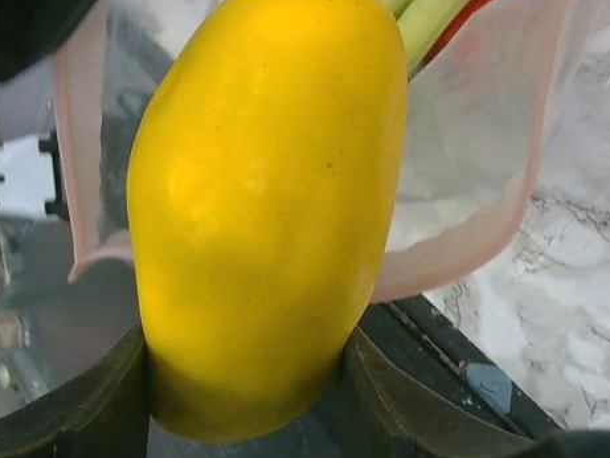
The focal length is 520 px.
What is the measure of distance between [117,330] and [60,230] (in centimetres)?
16.6

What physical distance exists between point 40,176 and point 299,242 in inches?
13.50

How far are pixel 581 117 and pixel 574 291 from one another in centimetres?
10.4

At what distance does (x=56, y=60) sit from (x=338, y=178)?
93mm

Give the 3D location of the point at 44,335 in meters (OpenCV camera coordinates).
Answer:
(-0.384, 0.156, 0.731)

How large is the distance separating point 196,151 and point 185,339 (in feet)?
0.132

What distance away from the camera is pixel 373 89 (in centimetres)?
10.5

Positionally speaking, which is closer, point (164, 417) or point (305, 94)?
point (305, 94)

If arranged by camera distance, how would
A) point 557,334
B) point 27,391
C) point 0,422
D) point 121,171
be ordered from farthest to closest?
point 27,391 → point 121,171 → point 557,334 → point 0,422

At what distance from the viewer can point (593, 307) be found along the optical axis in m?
0.318

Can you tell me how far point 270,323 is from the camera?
0.353 ft

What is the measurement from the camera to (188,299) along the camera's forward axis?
0.106 m

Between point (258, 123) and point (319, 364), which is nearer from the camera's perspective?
point (258, 123)

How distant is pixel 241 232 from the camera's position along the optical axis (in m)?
0.100

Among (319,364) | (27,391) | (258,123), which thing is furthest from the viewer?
(27,391)

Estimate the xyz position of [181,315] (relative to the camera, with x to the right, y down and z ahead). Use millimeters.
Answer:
(-26, 18, 108)

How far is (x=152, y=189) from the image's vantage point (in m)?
0.104

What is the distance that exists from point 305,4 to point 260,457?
473 mm

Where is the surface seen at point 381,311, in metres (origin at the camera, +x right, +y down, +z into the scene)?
(0.059, 0.065, 0.406)

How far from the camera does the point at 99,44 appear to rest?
15.2 centimetres

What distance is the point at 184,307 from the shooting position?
10.7 centimetres

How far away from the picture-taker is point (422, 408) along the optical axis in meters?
0.083

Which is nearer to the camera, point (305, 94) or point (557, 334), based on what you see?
point (305, 94)
